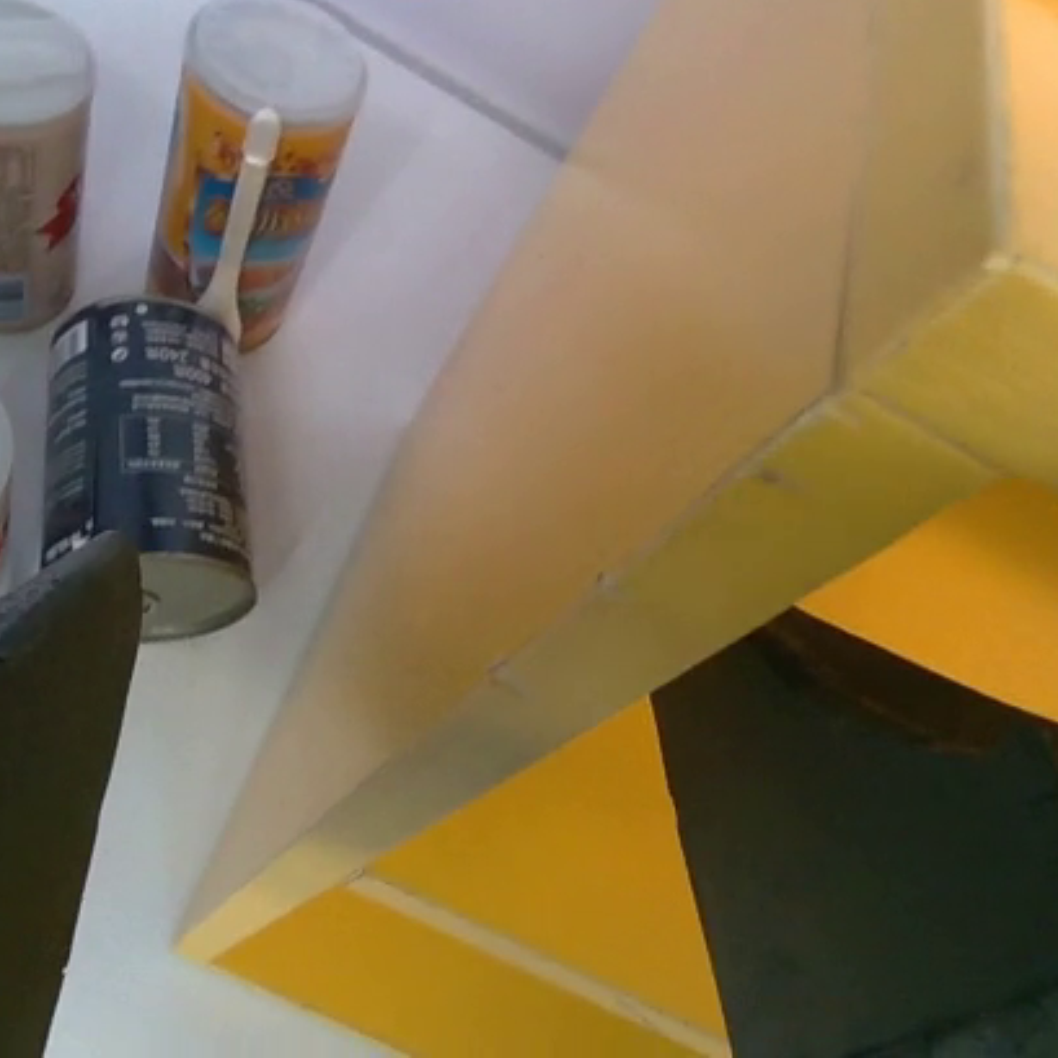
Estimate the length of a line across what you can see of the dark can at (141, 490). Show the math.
Real span ~ 12.3 cm
Edge pixels: (127, 298), (153, 636)
Apparent span = sqrt((153 - 127)**2 + (636 - 298)**2) = 339 px
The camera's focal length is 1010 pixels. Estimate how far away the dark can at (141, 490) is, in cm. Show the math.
Depth = focal length * real span / apparent span = 1010 * 12.3 / 339 = 36.6 cm
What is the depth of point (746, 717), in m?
0.105
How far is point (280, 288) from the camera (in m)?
0.434
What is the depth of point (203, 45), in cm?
34.9
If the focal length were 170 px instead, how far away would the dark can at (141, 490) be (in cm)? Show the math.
Depth = focal length * real span / apparent span = 170 * 12.3 / 339 = 6.2 cm
